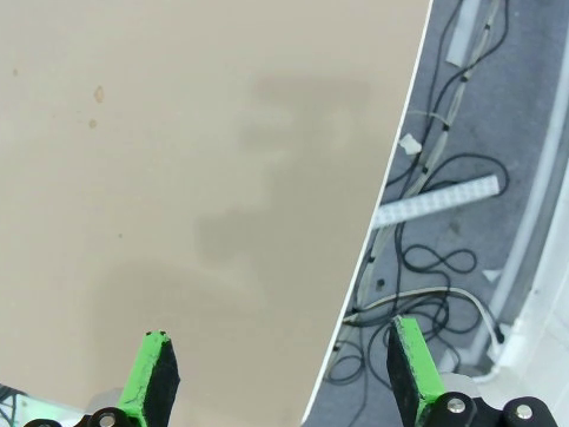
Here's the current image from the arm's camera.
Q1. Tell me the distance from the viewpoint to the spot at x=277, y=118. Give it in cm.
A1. Approximately 31.2 cm

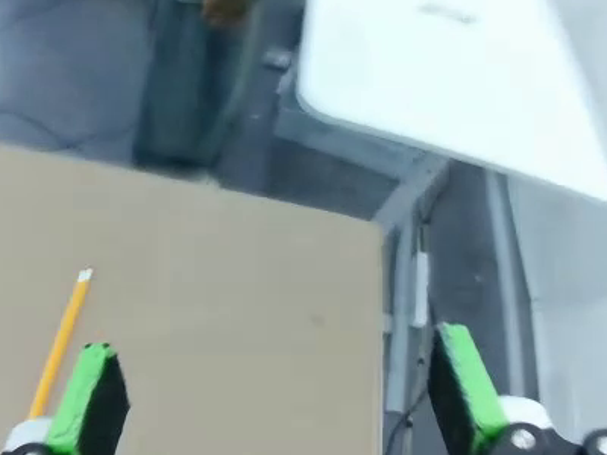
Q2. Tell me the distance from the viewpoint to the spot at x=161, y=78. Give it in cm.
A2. Approximately 119.0 cm

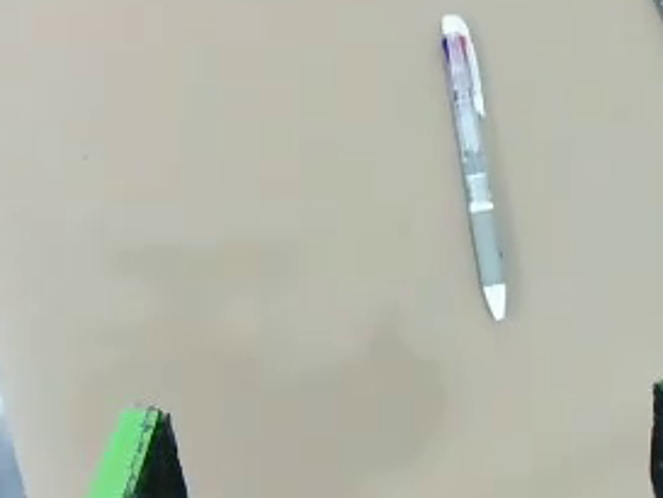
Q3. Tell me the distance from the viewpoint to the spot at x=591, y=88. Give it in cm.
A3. Approximately 39.7 cm

